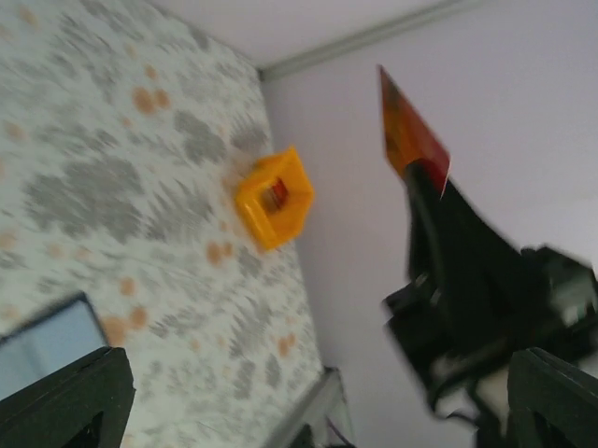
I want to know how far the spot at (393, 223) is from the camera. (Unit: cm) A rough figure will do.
88

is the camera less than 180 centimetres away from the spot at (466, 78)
yep

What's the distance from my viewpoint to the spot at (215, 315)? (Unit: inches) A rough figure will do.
24

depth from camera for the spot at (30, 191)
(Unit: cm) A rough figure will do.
39

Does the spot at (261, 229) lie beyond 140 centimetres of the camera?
nope

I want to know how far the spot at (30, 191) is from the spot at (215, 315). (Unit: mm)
300

